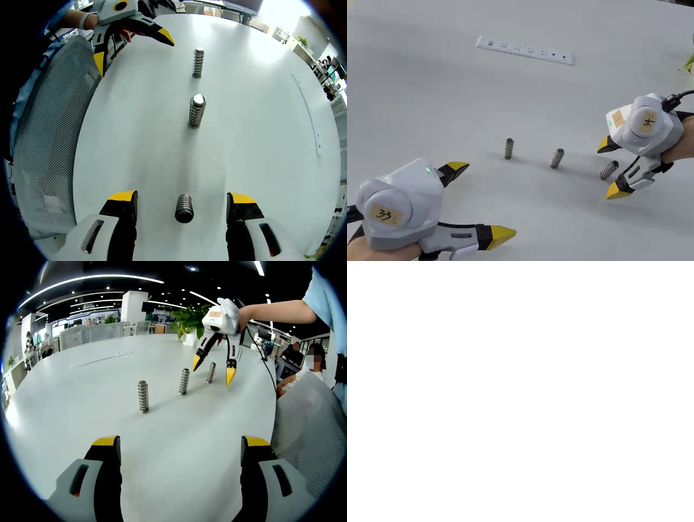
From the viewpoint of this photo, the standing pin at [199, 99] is 10.7cm away.
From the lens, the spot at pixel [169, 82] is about 18.7cm away.
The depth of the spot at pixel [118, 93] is 18.5cm.
